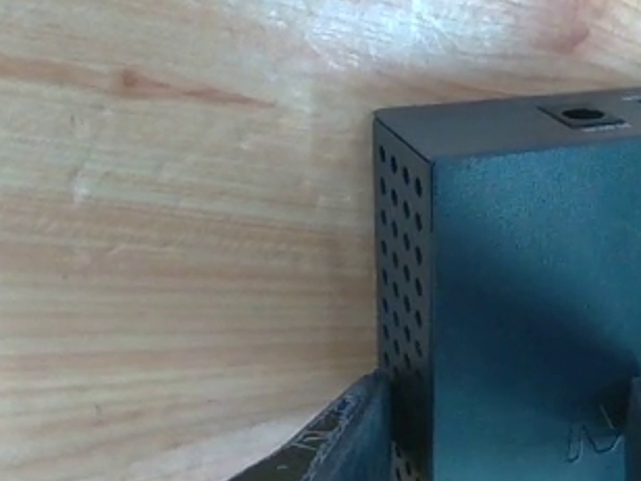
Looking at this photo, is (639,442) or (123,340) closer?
(639,442)

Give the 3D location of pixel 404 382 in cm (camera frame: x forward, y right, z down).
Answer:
(14.0, 1.3, 2.2)

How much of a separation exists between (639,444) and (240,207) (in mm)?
67

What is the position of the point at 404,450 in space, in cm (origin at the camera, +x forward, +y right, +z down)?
(14.6, 1.4, 3.4)

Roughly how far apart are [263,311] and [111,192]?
0.095 ft

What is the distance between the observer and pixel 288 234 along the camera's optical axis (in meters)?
0.141

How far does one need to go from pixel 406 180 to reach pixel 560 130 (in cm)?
2.3

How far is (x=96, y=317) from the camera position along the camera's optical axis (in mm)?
138

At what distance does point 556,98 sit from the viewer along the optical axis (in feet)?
0.463

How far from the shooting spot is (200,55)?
128 mm

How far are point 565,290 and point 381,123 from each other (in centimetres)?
3.6

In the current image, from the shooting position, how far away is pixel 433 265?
0.121 m

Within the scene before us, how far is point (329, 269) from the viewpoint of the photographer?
0.145 metres

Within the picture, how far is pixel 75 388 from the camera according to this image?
0.141 m

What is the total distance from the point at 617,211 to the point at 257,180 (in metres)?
0.052

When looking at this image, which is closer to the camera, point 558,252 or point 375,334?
point 558,252

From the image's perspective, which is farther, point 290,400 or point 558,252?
point 290,400

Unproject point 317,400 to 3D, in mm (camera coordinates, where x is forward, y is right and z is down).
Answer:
(153, 0, 27)

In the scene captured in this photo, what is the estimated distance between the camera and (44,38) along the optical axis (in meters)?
0.122

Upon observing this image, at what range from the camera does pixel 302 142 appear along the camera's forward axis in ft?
0.446
